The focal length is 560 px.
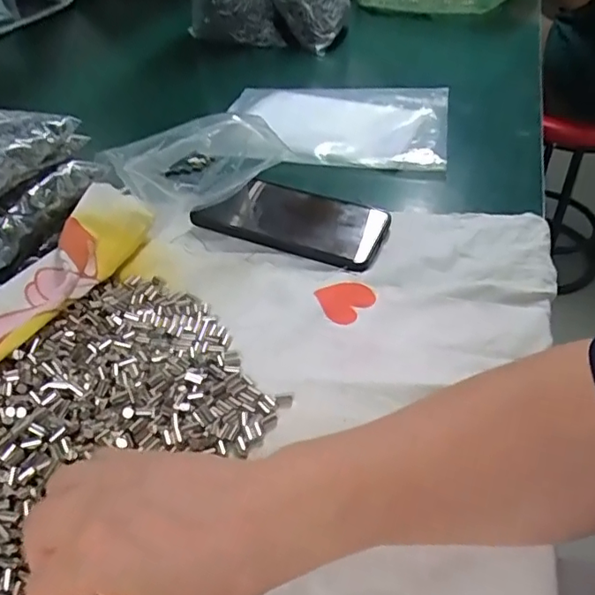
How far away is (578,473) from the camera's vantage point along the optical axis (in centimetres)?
25.2

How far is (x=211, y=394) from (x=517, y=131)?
1.518ft

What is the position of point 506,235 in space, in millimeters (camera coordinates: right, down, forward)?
(176, -52, 476)

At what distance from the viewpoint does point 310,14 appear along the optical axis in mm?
830

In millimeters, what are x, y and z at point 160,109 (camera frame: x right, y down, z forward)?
(-237, -324, 974)

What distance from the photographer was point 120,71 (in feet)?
3.336

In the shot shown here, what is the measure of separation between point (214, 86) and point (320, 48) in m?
0.174

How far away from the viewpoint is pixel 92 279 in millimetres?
423

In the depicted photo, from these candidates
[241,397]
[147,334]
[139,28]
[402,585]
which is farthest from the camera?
[139,28]

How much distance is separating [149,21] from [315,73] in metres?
0.326

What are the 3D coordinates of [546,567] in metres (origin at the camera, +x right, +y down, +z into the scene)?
(0.117, 0.126, 0.265)

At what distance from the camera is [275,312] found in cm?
41.1

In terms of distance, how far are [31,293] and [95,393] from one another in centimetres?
10.1

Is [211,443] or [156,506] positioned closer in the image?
[156,506]

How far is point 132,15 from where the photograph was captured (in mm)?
995

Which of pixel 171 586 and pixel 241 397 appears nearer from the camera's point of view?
pixel 171 586

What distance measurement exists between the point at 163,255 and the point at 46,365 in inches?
5.90

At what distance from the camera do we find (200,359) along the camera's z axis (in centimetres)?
37.2

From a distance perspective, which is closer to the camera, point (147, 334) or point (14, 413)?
point (14, 413)

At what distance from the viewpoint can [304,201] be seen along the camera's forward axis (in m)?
0.511

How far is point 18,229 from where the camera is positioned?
422mm

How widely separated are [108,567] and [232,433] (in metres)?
0.125

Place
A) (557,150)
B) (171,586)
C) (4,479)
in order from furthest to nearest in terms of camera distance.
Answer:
(557,150), (4,479), (171,586)
